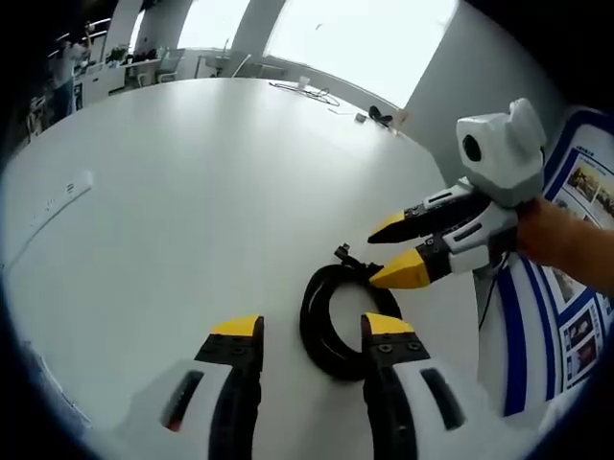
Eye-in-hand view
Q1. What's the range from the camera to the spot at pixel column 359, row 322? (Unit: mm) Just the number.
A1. 168

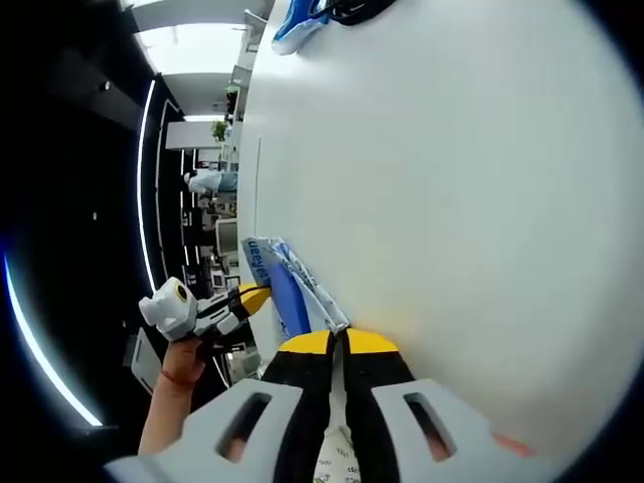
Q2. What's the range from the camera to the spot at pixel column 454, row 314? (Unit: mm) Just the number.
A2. 65

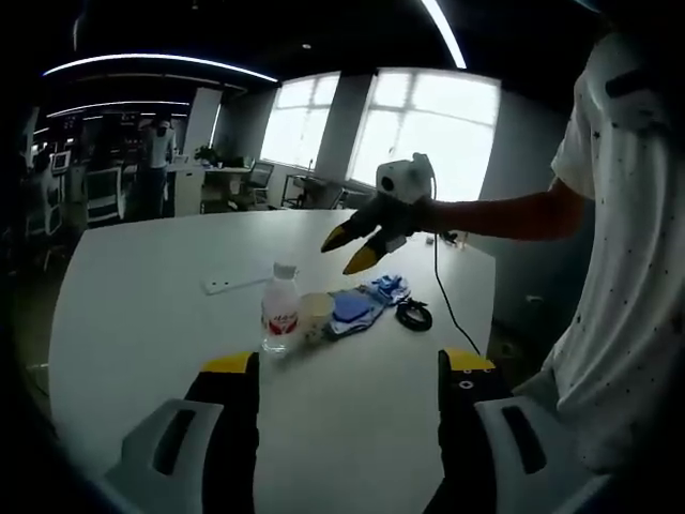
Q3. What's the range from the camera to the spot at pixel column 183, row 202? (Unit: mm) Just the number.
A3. 2368

